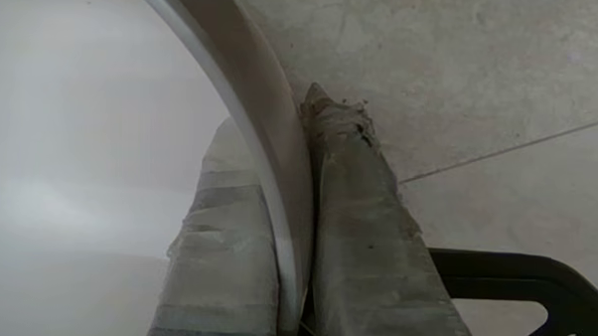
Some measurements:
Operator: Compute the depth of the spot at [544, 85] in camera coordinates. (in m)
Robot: 0.642 m
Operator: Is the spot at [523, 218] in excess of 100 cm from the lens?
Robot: no
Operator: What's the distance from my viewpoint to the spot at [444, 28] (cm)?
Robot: 62.2 cm
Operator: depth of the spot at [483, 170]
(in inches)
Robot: 27.3 in
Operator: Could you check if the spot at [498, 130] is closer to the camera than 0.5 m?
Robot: no
